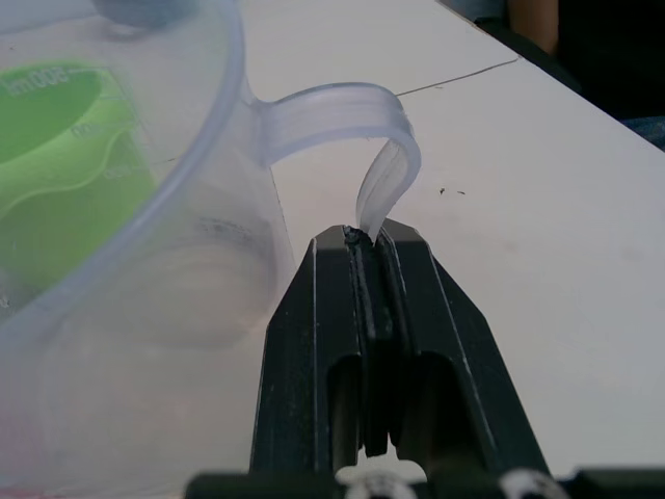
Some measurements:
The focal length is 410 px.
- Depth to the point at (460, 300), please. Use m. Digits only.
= 0.065
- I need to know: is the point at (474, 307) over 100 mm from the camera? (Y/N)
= N
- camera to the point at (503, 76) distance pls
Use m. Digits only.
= 0.281
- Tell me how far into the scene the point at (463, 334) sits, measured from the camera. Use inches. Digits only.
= 2.4
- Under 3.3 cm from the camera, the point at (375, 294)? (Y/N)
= N
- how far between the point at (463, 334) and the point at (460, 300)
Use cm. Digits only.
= 0.6
